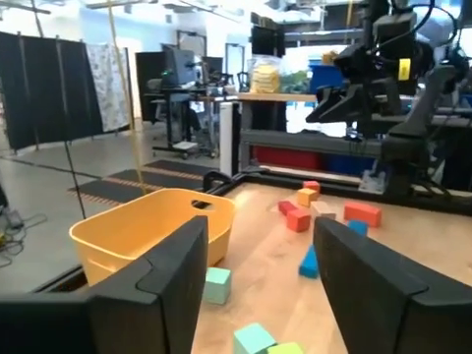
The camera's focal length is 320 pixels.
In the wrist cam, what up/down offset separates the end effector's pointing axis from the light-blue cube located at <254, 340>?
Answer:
down by 179 mm
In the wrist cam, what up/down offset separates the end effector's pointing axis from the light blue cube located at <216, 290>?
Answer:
down by 193 mm
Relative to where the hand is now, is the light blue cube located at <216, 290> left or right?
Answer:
left
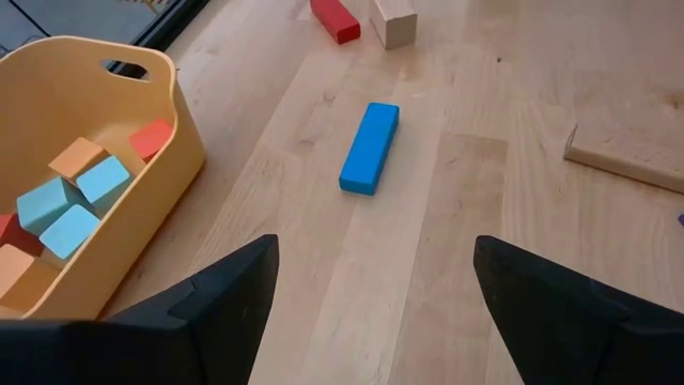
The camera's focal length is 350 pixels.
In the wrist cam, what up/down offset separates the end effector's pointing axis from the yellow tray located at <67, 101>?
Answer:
up by 33 mm
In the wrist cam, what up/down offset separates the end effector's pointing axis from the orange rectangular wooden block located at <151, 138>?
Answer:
up by 10 mm
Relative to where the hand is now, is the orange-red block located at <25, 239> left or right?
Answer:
left
